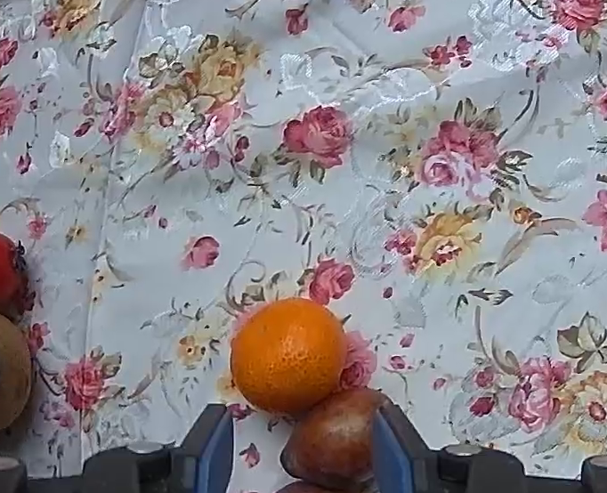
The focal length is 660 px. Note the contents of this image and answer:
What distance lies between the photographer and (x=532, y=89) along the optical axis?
0.227 m

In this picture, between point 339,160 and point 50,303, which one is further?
point 50,303

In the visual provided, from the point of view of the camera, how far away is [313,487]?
0.214 meters

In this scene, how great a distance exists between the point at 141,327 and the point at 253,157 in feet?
0.263

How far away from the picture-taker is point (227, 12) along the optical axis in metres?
0.257

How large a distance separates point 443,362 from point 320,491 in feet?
0.204

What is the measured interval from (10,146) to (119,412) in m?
0.131

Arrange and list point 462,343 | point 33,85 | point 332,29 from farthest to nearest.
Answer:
1. point 33,85
2. point 332,29
3. point 462,343

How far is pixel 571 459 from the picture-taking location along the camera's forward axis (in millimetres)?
214

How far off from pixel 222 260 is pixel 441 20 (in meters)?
0.124

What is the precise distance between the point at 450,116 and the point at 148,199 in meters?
0.122

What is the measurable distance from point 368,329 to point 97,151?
0.133 m

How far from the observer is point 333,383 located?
21.2 centimetres

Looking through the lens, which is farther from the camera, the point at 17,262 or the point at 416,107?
the point at 17,262

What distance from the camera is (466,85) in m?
0.231

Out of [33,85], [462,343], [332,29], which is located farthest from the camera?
[33,85]

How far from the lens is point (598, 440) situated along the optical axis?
0.213 m

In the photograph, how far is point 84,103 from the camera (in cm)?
27.4

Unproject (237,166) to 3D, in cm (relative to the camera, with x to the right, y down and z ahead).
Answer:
(-2.5, -3.0, 25.0)

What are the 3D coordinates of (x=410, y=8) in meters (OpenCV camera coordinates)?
(0.041, -0.092, 0.243)

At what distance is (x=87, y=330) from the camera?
0.260 meters

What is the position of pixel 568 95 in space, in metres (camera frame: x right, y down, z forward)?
(0.097, -0.056, 0.226)

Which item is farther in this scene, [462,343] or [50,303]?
[50,303]
